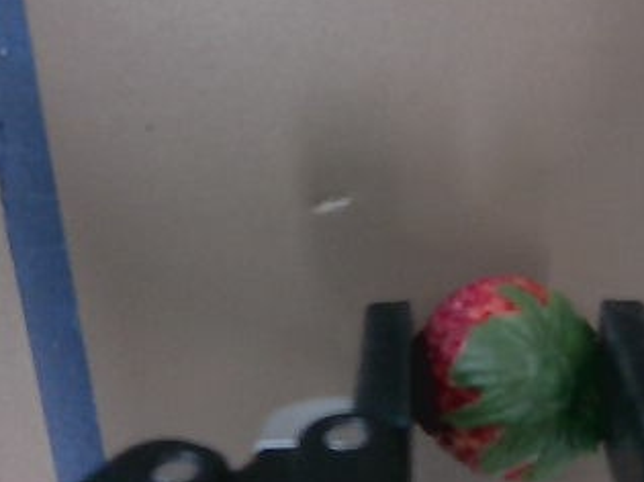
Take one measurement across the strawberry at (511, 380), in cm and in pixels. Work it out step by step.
Real size ≈ 3.1 cm
Opposite edges: (511, 278), (511, 480)
Apparent size = 480 − 278 = 202 px
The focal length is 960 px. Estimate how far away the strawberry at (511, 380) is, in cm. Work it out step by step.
Distance = focal length × real size ÷ apparent size = 960 × 3.1 ÷ 202 = 14.7 cm
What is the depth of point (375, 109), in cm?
15.3
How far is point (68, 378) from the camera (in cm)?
17.0
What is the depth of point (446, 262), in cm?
16.1
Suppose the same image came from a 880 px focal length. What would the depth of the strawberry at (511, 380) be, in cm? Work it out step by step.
Distance = focal length × real size ÷ apparent size = 880 × 3.1 ÷ 202 = 13.5 cm
